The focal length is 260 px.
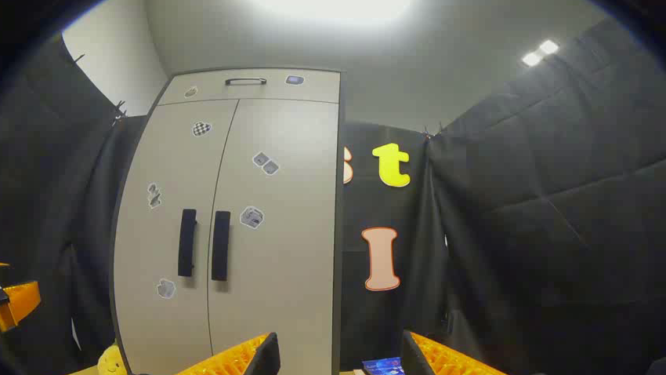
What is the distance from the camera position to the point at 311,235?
1.548 ft

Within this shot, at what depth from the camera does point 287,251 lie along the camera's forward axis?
17.91 inches

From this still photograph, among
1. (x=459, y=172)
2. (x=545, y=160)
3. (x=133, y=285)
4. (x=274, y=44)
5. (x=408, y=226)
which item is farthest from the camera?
(x=274, y=44)

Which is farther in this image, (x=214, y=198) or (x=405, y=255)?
(x=405, y=255)

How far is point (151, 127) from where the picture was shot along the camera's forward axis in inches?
20.49

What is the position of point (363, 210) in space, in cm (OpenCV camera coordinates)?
(15.2, 12.7, 122.8)

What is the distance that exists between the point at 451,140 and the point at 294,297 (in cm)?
95.9

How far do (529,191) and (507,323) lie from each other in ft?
1.482

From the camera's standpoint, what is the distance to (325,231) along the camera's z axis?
1.569ft

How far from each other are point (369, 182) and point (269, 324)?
3.277 ft

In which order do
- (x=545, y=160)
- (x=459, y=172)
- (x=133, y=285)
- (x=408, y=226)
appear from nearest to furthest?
(x=133, y=285) < (x=545, y=160) < (x=459, y=172) < (x=408, y=226)

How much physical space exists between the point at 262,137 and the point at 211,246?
0.932ft

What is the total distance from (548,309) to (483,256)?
12.80 inches

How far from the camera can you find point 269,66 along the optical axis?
64.1 centimetres

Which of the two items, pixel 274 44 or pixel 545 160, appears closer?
pixel 545 160

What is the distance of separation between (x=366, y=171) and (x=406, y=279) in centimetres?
65.7

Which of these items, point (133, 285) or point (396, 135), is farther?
point (396, 135)

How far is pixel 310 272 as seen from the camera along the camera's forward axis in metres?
0.445

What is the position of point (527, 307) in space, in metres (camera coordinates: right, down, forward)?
(0.547, 0.345, 0.466)

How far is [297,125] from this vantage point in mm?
565

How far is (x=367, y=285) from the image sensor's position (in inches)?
42.25

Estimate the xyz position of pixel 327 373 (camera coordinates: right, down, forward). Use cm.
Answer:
(-1.6, 41.7, 37.3)

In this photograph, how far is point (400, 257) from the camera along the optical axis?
1141mm
